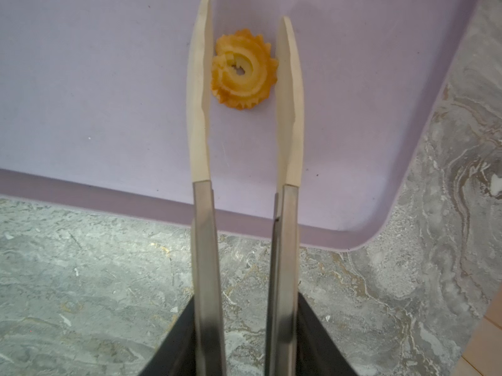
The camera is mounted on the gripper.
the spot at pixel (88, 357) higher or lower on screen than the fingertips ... lower
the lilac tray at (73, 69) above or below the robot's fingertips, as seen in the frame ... above
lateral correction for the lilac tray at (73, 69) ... left
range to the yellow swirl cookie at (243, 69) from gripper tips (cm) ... 12
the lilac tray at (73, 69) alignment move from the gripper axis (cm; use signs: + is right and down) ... [-10, -9]
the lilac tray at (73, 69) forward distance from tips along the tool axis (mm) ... 69
